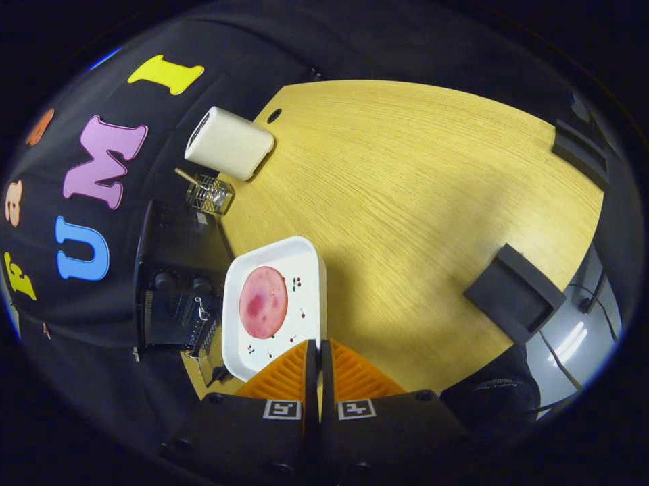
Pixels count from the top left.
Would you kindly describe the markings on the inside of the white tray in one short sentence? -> The white tray has small dark and red designs that look like cherries.
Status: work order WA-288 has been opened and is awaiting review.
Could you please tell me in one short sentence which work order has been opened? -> The work order that has been opened is WA-288.
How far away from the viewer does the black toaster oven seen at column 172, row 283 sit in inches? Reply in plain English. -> 11.4 inches.
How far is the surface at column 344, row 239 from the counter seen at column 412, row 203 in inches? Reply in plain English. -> That's roughly 3.7 inches.
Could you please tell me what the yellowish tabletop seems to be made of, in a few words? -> Wood or wood-look laminate
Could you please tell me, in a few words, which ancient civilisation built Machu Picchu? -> The Inca civilisation
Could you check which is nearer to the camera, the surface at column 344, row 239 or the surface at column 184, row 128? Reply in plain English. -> The nearer one is the surface at column 344, row 239.
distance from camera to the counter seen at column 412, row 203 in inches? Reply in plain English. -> Estimated at 8.5 inches.
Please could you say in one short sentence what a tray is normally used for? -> A tray is normally used for holding, carrying or serving items such as food.
